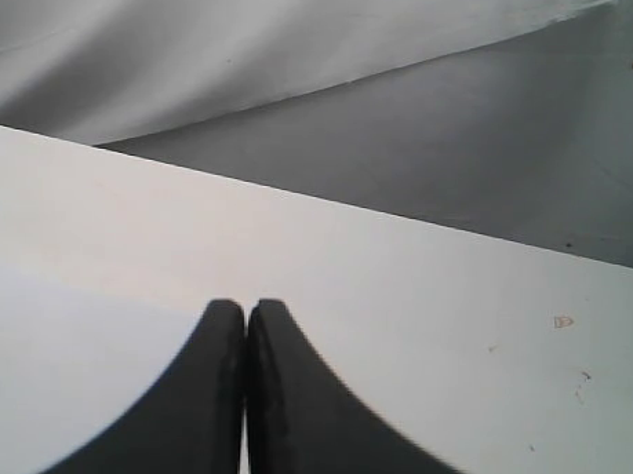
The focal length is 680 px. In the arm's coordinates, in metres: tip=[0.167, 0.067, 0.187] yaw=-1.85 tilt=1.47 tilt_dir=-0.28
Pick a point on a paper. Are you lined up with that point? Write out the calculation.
Paper: pixel (3, 334)
Spot straight below the gripper: below the picture
Gap right in the picture ≈ -0.142 m
Gap up in the picture ≈ 0.284 m
Picture right, in the arm's axes = (cos(yaw), sin(yaw)) = (cos(-1.85), sin(-1.85)) = (-0.276, -0.961)
Picture up, in the arm's axes = (-sin(yaw), cos(yaw)) = (0.961, -0.276)
Move = gap right × picture right + gap up × picture up = -0.142 × (-0.276, -0.961) + 0.284 × (0.961, -0.276) = (0.312, 0.058) m
New position = tip + move = (0.167, 0.067) + (0.312, 0.058) = (0.479, 0.125) m
Length of the move = √(0.312² + 0.058²) = 0.317 m
Lined up (within 0.02 m)? 0.317 ≥ 0.02, so no
